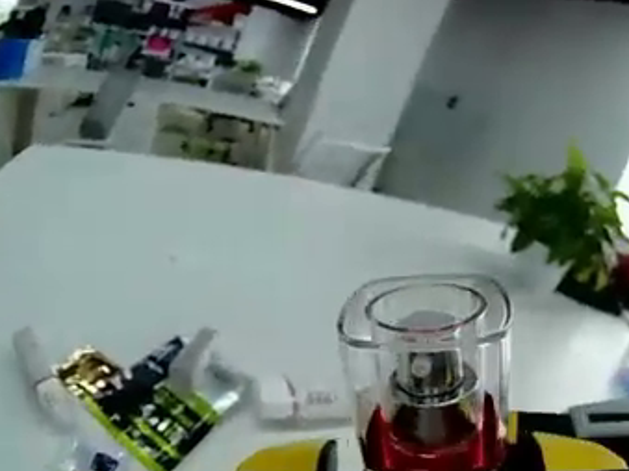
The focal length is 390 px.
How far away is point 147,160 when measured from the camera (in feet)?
3.31

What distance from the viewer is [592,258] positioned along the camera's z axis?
76.4 cm

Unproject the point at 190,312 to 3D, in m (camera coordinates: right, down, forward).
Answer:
(-0.163, 0.092, 0.481)

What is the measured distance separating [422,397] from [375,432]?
0.02 m

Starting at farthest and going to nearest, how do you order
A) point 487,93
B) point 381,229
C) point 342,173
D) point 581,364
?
1. point 487,93
2. point 342,173
3. point 381,229
4. point 581,364

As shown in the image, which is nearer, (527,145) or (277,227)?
(277,227)

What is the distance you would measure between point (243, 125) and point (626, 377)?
401.0 centimetres

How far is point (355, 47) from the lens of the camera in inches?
97.97

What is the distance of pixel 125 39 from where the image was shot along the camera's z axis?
4116 mm

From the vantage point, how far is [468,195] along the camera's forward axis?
2.74 metres

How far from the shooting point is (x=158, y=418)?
0.32 m

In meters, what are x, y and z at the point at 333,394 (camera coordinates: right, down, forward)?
(0.014, 0.158, 0.374)

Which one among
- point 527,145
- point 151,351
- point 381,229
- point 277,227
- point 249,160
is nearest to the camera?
point 151,351

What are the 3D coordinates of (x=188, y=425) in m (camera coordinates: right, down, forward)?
(-0.126, 0.167, 0.321)

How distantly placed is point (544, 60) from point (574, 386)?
8.502 ft

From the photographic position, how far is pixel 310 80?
2713 mm

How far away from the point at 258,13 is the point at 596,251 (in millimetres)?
5763

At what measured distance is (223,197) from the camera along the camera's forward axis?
0.89m

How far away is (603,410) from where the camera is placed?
0.369 feet

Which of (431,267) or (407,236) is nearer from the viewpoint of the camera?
(431,267)

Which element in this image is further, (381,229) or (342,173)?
(342,173)

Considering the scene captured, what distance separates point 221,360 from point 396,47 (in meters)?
2.68

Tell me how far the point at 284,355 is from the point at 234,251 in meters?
0.26
